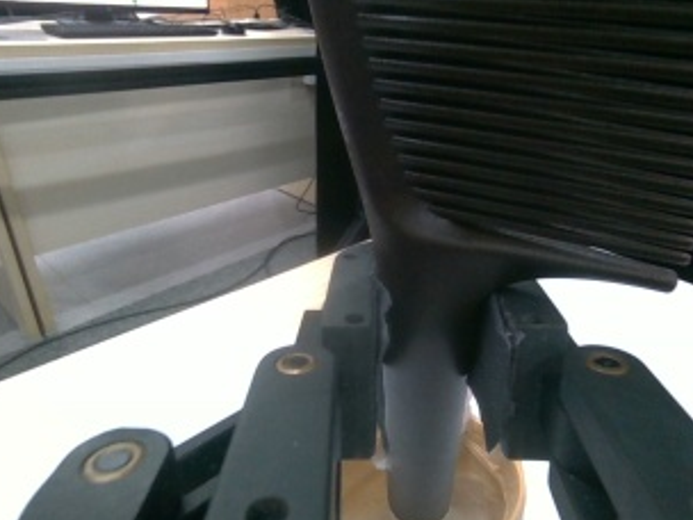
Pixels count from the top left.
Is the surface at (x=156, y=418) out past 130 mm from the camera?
yes
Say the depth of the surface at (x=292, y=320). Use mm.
That's 402 mm.
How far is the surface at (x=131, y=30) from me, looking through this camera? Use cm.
Roughly 131.8 cm.
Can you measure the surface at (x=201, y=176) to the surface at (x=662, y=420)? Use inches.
About 60.4 in apart.
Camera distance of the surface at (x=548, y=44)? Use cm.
The surface at (x=548, y=44) sits about 6.6 cm away.
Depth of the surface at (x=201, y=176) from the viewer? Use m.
The depth is 1.495 m.
